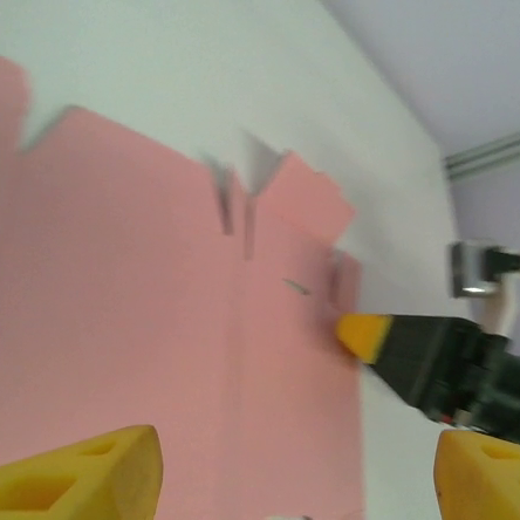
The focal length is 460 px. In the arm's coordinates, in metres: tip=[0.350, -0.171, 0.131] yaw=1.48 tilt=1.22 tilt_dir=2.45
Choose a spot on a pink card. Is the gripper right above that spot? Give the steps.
Pink card: pixel (128, 293)
Where the gripper would land: (13, 464)
Offset right in the image ≈ 0.031 m
Offset up in the image ≈ 0.073 m
Image right, in the arm's axes = (cos(yaw), sin(yaw)) = (cos(1.48), sin(1.48)) = (0.091, 0.996)
Image up, in the arm's axes = (-sin(yaw), cos(yaw)) = (-0.996, 0.091)
Move = offset right × image right + offset up × image up = 0.031 × (0.091, 0.996) + 0.073 × (-0.996, 0.091) = (-0.070, 0.038) m
New position = tip + move = (0.350, -0.171) + (-0.070, 0.038) = (0.280, -0.133) m
Distance to move = √((-0.070)² + 0.038²) = 0.080 m
Lined up (within 0.02 m)? 0.080 ≥ 0.02, so no
